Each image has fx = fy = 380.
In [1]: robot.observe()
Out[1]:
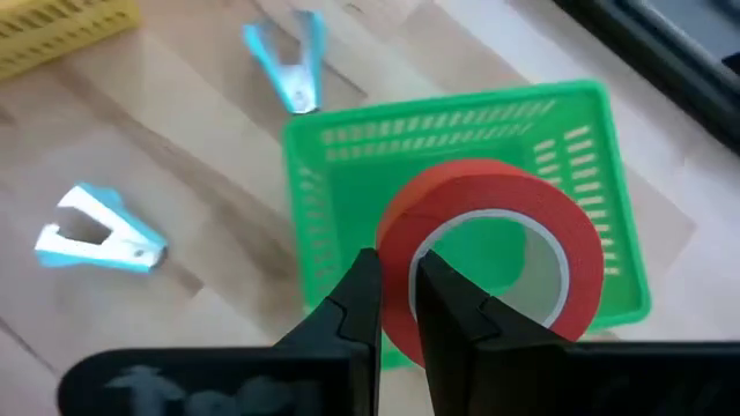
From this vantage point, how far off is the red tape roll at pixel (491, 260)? 22.8 cm
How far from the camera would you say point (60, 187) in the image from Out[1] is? 21.3 cm
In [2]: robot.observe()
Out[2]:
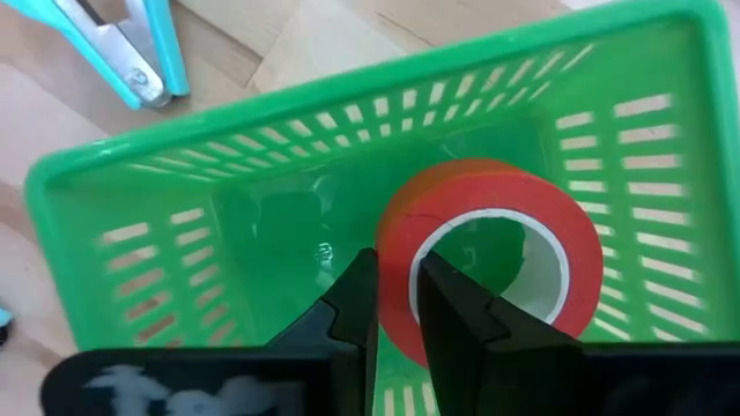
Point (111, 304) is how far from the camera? 9.6 cm
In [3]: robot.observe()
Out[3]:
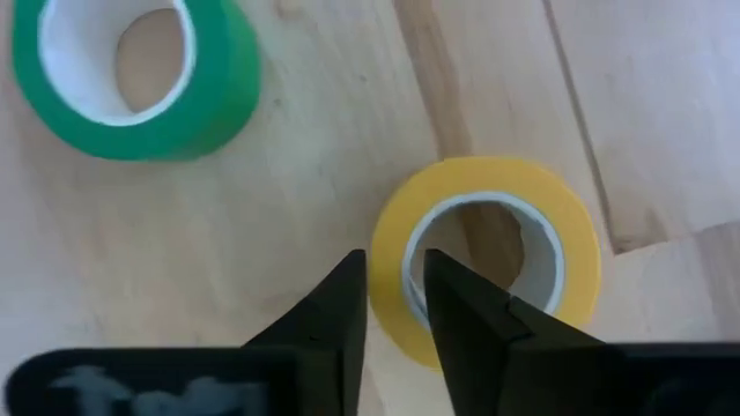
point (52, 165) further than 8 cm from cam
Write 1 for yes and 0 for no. 1
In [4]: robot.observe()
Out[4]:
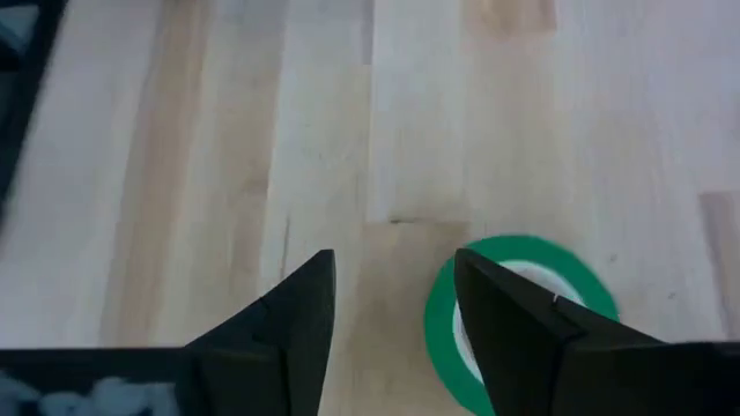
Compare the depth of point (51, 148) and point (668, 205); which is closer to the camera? point (668, 205)
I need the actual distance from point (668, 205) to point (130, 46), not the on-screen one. 27.1 cm
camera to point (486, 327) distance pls 8.6 cm
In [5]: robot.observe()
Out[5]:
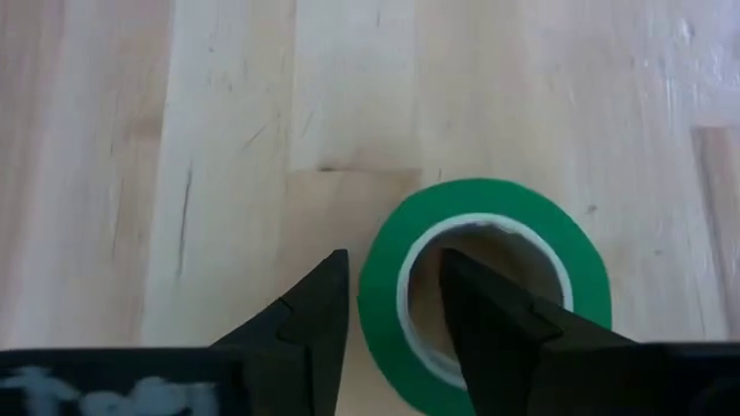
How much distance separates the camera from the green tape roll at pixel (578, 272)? 8.8 cm
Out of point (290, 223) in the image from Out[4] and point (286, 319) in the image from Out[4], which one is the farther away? point (290, 223) in the image from Out[4]
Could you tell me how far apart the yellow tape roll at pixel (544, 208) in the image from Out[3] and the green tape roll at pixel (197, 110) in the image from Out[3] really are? 9.7 cm
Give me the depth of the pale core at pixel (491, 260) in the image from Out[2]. 14.4 cm
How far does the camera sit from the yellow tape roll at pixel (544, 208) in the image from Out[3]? 9.6 cm
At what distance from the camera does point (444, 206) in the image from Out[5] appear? 9.4 cm
